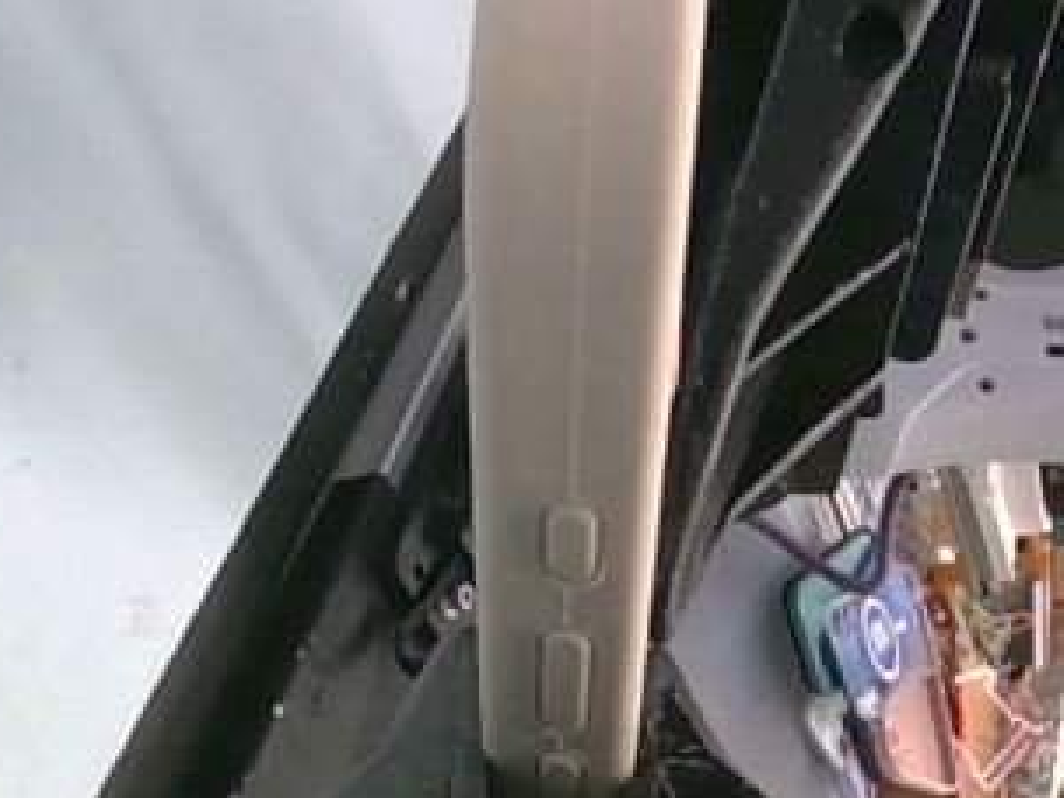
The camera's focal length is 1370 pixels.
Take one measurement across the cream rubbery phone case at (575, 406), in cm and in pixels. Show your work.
Actual size ~ 1.2 cm
Edges: (472, 399), (671, 413)
Size in pixels = sqrt((671 - 472)**2 + (413 - 399)**2) = 199 px
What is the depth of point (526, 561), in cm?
9.2
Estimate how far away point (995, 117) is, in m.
0.20
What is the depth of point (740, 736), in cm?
76.1
